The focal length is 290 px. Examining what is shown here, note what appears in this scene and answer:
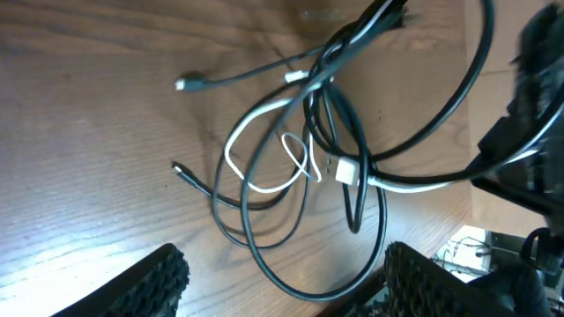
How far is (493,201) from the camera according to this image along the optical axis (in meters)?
0.717

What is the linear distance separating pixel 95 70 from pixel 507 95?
0.792m

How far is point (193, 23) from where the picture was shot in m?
0.281

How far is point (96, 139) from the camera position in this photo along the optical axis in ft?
0.775

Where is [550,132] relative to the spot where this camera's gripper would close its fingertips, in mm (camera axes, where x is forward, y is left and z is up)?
(25, -113, 45)

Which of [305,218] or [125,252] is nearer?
[125,252]

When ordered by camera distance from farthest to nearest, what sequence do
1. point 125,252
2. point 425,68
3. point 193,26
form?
point 425,68
point 193,26
point 125,252

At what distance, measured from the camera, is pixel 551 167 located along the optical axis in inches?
5.00

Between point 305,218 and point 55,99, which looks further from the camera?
point 305,218

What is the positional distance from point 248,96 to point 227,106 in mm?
30

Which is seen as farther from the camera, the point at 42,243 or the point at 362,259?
the point at 362,259

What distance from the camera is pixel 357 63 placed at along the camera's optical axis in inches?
17.28

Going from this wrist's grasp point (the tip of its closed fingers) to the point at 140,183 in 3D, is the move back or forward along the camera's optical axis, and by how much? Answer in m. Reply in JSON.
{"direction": "forward", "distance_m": 0.164}

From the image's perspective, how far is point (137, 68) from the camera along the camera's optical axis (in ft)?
0.826

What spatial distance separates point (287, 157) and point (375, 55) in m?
0.244

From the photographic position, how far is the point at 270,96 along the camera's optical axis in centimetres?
34.2

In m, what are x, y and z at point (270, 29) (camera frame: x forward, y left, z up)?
(0.338, 0.016, 0.153)

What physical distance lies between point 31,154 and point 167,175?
0.101m

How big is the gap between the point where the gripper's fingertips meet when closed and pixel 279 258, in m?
0.285

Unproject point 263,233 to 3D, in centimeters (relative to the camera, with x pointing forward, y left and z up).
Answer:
(34.8, 2.5, -9.1)

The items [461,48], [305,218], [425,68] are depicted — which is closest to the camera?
[305,218]

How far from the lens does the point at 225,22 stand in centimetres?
30.1

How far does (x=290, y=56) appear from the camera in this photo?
358mm

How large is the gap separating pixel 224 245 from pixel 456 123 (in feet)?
2.041

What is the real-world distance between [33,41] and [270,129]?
21.7 cm

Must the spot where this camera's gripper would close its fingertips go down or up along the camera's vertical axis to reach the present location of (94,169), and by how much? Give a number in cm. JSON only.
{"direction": "up", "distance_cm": 2.5}

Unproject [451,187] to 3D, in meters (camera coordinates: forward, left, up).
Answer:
(0.676, -0.397, -0.070)
